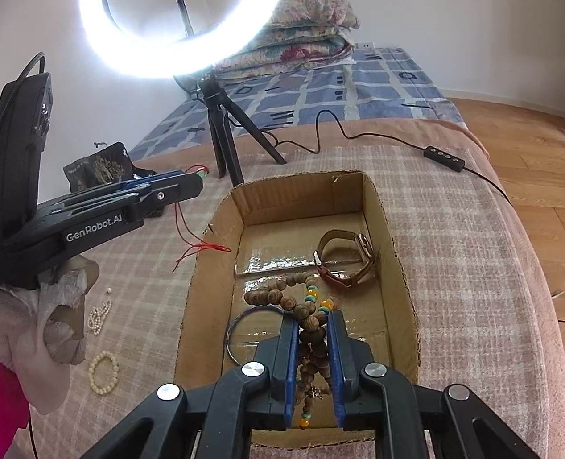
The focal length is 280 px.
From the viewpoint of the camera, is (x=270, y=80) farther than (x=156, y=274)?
Yes

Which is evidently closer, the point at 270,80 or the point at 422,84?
the point at 422,84

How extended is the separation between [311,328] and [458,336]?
18.1 cm

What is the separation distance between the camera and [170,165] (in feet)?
1.896

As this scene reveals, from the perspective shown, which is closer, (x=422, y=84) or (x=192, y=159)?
(x=192, y=159)

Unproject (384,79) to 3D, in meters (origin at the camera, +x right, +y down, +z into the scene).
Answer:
(0.319, -0.497, 0.756)

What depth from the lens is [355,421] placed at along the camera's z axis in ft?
0.192

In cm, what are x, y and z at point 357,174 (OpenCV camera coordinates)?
(8.3, -6.2, 29.3)

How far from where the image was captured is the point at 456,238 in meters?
0.266

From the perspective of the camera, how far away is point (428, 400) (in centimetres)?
6.0

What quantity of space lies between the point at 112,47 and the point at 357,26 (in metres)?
0.932

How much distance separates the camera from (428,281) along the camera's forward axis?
0.797 ft

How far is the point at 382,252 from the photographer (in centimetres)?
24.3

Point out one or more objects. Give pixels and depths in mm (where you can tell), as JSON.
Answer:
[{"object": "brown-strap watch", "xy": [346, 260], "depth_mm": 282}, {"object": "box", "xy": [387, 245], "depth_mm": 225}, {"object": "dark bangle", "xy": [235, 336]}, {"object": "remote", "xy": [439, 154], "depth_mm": 365}, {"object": "wooden bead necklace", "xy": [287, 299]}, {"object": "cream bead bracelet", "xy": [104, 373]}]

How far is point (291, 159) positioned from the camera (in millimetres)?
464

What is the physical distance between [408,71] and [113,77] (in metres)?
1.042

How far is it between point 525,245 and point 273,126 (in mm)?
559

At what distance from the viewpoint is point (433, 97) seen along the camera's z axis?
60.0 centimetres
